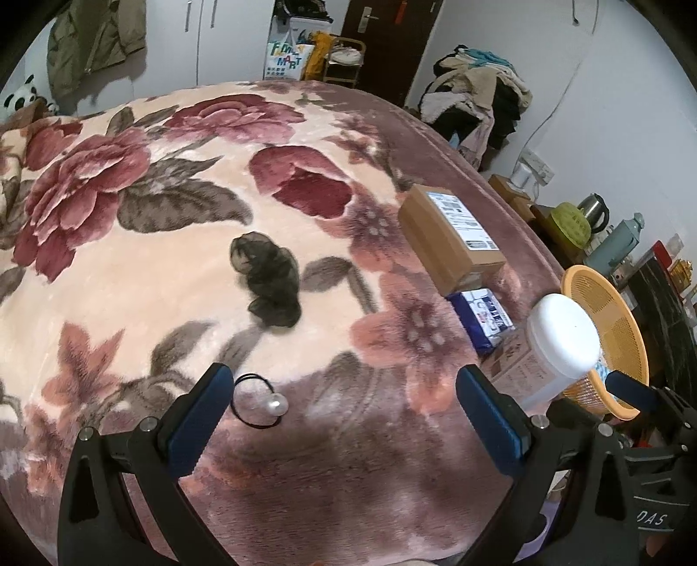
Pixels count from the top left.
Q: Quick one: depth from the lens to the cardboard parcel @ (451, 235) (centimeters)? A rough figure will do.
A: 35 centimeters
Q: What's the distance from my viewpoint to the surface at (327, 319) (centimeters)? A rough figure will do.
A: 31 centimeters
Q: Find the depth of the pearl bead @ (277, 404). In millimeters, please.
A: 241 millimeters
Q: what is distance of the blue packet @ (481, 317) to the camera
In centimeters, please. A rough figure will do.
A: 34 centimeters
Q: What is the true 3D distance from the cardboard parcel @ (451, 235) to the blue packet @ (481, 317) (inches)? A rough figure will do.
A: 5 inches
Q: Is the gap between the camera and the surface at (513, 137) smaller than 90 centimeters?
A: no
